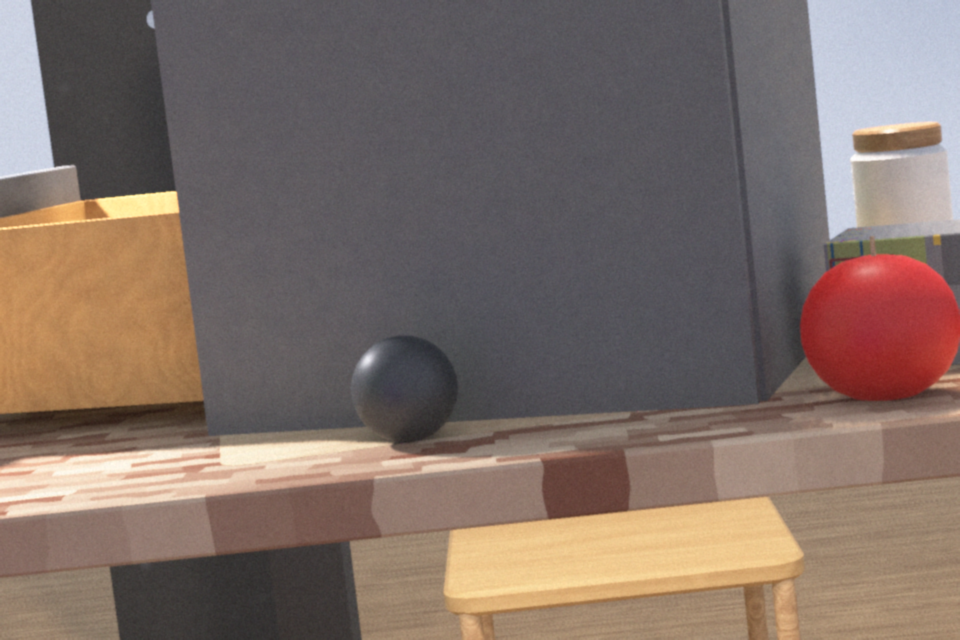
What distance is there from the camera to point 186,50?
1.16 metres

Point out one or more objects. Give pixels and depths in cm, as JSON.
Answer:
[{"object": "ball", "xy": [404, 388], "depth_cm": 107.2}]

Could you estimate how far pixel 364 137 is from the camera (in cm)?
113.9

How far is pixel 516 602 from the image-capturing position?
2.48m

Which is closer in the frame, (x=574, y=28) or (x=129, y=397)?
(x=574, y=28)

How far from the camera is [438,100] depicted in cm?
112.3

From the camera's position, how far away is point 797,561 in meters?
2.49

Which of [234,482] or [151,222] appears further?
[151,222]

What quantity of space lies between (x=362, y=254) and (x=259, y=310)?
2.81 inches

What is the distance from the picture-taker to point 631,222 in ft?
3.61

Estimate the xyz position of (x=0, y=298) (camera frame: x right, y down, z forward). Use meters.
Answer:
(-0.290, -0.013, 1.253)

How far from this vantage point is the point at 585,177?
110.5cm

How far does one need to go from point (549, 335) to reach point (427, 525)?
0.16 metres

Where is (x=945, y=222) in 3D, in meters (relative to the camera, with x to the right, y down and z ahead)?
(0.269, -0.056, 1.196)

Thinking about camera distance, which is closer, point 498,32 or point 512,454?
point 512,454

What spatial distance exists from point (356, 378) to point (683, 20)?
0.830ft

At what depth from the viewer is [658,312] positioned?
1.10m

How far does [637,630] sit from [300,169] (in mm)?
2844
